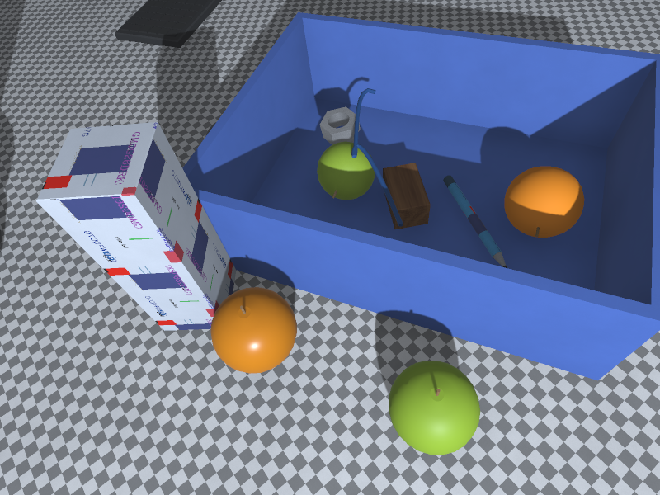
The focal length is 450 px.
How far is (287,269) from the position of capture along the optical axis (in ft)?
1.469

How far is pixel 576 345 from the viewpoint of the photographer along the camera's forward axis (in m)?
0.361

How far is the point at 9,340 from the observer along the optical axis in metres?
0.478

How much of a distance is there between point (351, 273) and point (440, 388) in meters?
0.123

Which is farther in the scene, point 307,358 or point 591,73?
point 591,73

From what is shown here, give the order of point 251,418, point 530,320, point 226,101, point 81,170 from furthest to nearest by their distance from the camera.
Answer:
1. point 226,101
2. point 251,418
3. point 530,320
4. point 81,170

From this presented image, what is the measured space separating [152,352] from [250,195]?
0.206 metres

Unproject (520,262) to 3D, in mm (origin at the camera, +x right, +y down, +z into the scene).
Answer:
(196, 16, 464)

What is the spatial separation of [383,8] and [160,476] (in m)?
0.743

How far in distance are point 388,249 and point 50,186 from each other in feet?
0.785

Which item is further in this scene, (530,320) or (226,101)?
(226,101)

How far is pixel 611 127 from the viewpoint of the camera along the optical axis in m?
0.515

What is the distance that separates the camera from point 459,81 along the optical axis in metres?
0.539

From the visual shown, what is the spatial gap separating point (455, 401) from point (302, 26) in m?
0.460

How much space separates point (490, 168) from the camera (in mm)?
539

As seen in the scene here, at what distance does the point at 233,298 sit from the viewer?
1.318 feet

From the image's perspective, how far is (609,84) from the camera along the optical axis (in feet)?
1.565

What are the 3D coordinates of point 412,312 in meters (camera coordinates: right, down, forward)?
(0.077, 0.060, 0.422)

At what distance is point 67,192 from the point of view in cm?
29.4

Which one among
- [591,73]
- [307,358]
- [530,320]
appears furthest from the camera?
[591,73]

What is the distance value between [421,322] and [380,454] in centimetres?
12.3

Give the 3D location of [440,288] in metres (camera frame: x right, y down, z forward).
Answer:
(0.090, 0.033, 0.369)
